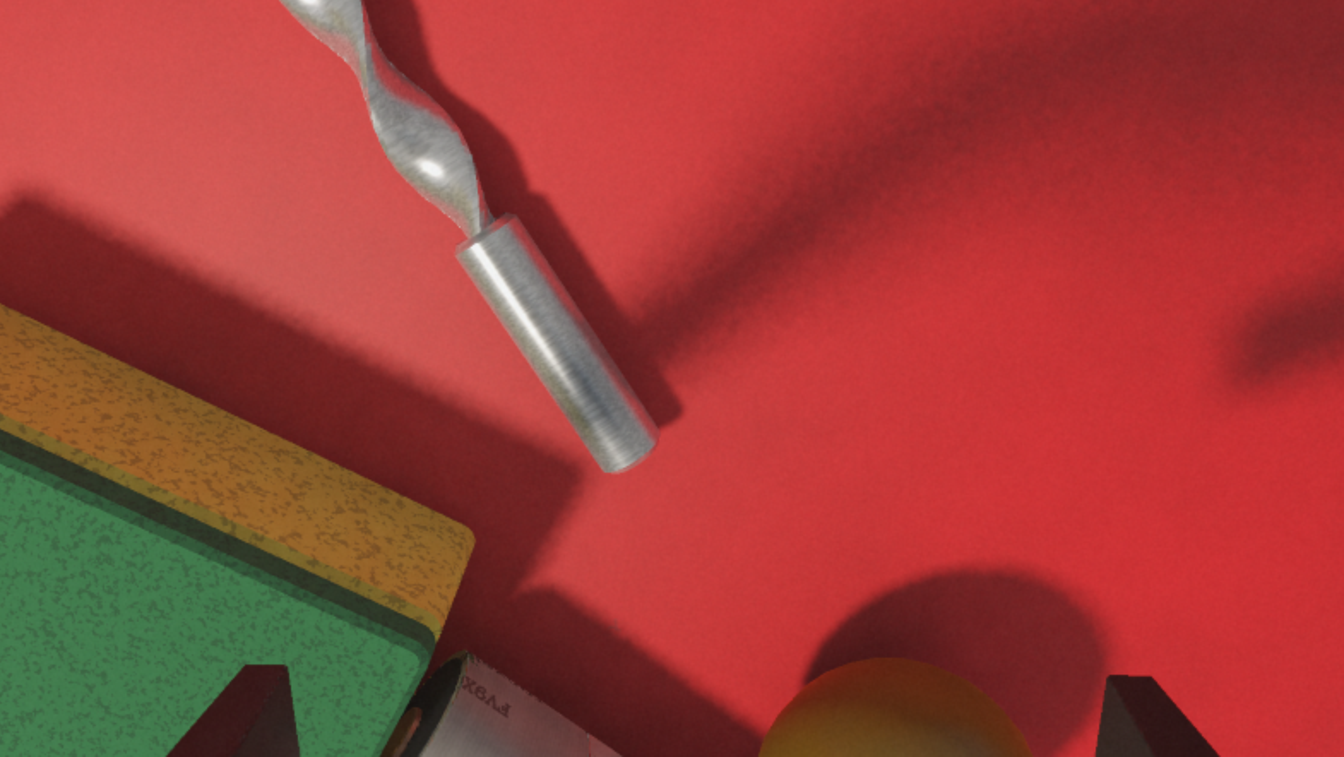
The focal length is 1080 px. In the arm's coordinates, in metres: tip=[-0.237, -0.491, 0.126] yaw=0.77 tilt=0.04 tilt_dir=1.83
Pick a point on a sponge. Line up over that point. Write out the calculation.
Sponge: at (160, 559)
Going straight down, the gripper lands at: (687, 477)
Error right in the picture ≈ -0.064 m
Error up in the picture ≈ 0.004 m
Picture right, in the arm's axes = (cos(yaw), sin(yaw)) = (cos(0.77), sin(0.77)) = (0.718, 0.696)
Picture up, in the arm's axes = (-sin(yaw), cos(yaw)) = (-0.696, 0.718)
Move = error right × picture right + error up × picture up = -0.064 × (0.718, 0.696) + 0.004 × (-0.696, 0.718) = (-0.049, -0.042) m
Goal = tip + move = (-0.237, -0.491) + (-0.049, -0.042) = (-0.286, -0.533) m
Distance to move = √((-0.049)² + (-0.042)²) = 0.065 m
Already lined up (within 0.02 m)? 0.065 ≥ 0.02, so no
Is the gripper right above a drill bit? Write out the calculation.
Drill bit: at (456, 190)
Going straight down, the gripper lands at: (687, 477)
Error right in the picture ≈ -0.031 m
Error up in the picture ≈ 0.045 m
Picture right, in the arm's axes = (cos(yaw), sin(yaw)) = (cos(0.77), sin(0.77)) = (0.718, 0.696)
Picture up, in the arm's axes = (-sin(yaw), cos(yaw)) = (-0.696, 0.718)
Move = error right × picture right + error up × picture up = -0.031 × (0.718, 0.696) + 0.045 × (-0.696, 0.718) = (-0.054, 0.011) m
Goal = tip + move = (-0.237, -0.491) + (-0.054, 0.011) = (-0.291, -0.480) m
Distance to move = √((-0.054)² + 0.011²) = 0.055 m
Lined up (within 0.02 m)? 0.055 ≥ 0.02, so no
